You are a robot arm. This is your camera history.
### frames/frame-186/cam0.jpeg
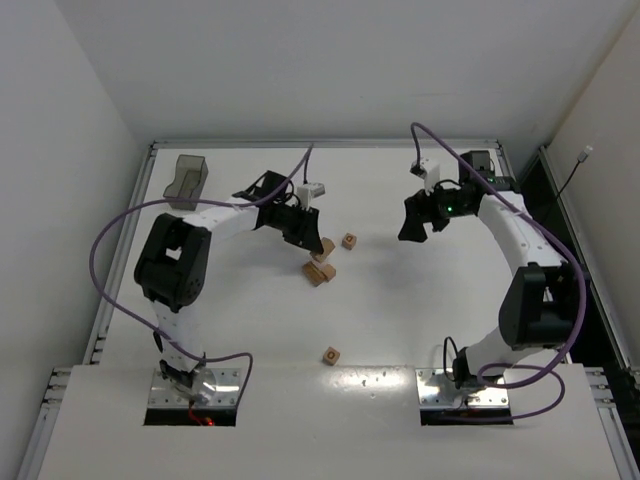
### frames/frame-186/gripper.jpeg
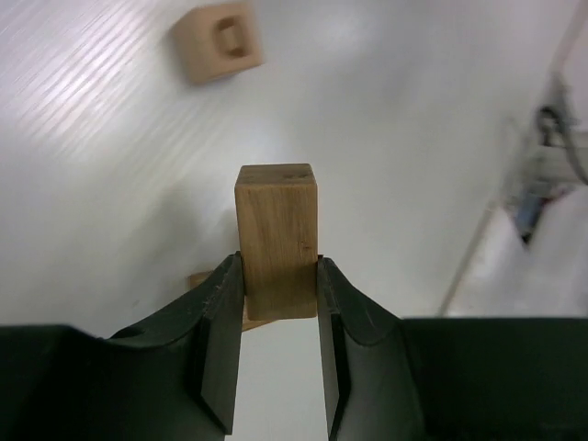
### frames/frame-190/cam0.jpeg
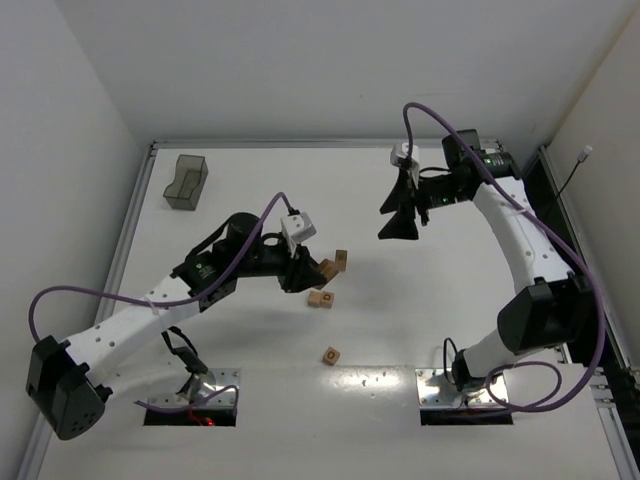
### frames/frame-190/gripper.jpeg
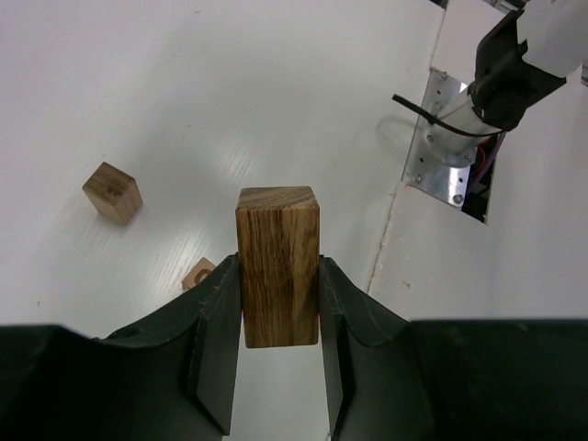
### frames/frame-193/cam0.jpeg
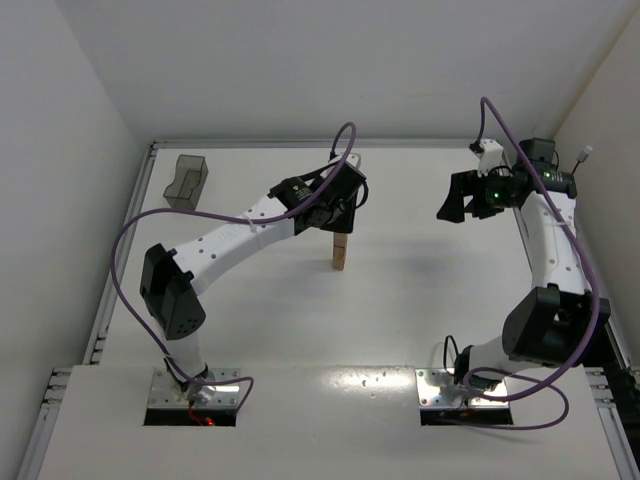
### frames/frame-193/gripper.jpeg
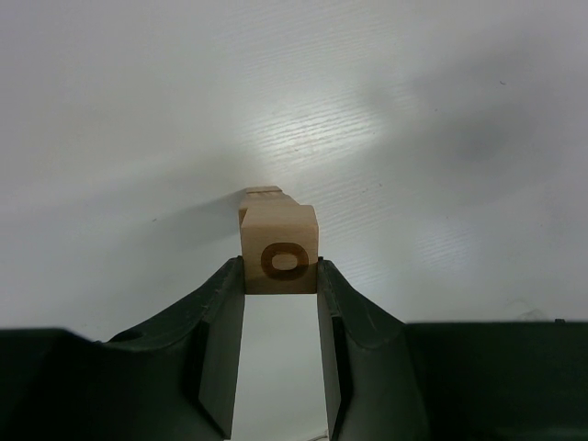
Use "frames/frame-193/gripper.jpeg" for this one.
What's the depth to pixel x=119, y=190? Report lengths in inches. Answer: roughly 12.9 inches
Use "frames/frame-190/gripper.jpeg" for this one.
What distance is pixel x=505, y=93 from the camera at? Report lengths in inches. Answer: roughly 14.0 inches
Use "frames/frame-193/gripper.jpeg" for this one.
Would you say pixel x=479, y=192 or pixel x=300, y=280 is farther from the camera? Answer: pixel x=479, y=192
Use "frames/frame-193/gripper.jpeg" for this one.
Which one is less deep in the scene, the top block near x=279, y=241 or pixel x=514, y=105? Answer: the top block near x=279, y=241
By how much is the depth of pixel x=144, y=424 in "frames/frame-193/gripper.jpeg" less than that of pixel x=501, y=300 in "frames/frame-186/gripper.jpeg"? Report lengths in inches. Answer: 15.5 inches
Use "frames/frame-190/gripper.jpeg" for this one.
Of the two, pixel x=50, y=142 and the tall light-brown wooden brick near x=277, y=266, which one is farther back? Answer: pixel x=50, y=142
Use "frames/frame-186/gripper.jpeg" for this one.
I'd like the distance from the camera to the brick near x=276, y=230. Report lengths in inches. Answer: roughly 5.3 inches
